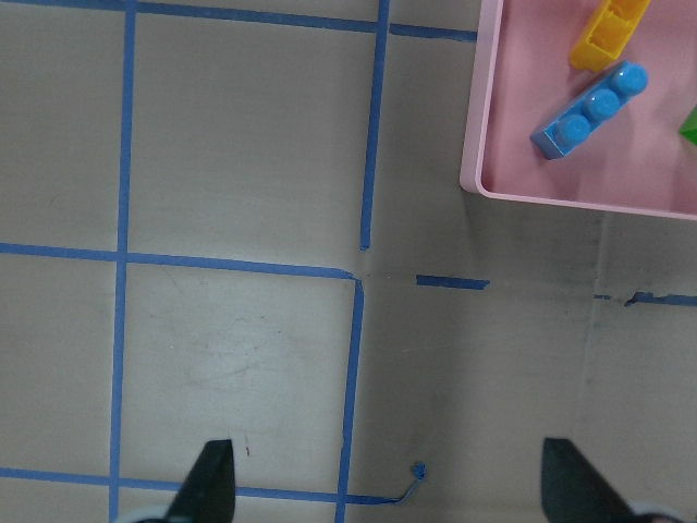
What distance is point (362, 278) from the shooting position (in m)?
0.515

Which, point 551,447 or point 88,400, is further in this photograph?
point 88,400

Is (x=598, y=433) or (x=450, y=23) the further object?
(x=598, y=433)

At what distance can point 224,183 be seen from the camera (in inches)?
19.67

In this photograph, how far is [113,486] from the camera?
1.772 ft

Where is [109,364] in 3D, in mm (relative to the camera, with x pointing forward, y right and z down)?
(526, -256, 108)

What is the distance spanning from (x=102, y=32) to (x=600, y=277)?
1.770 ft

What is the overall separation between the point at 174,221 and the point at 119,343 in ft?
0.459

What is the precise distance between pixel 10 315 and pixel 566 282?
56.7 cm

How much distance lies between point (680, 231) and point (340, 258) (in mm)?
343

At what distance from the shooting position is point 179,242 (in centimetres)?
50.7

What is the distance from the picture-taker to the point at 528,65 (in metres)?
0.484

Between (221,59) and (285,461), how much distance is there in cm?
41.2

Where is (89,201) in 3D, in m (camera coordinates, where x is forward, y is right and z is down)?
(0.501, -0.263, -0.058)

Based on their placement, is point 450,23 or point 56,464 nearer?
point 450,23

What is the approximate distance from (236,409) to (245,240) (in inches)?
7.01

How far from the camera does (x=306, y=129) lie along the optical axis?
1.615 ft

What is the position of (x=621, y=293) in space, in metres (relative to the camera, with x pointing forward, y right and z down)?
(0.520, 0.270, 0.034)

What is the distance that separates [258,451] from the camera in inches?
21.26

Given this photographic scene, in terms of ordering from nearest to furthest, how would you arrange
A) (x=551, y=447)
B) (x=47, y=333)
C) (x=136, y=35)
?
(x=551, y=447)
(x=136, y=35)
(x=47, y=333)

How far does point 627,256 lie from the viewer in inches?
20.25

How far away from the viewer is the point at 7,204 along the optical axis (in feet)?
1.641

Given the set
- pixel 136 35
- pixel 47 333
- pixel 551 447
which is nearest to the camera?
pixel 551 447
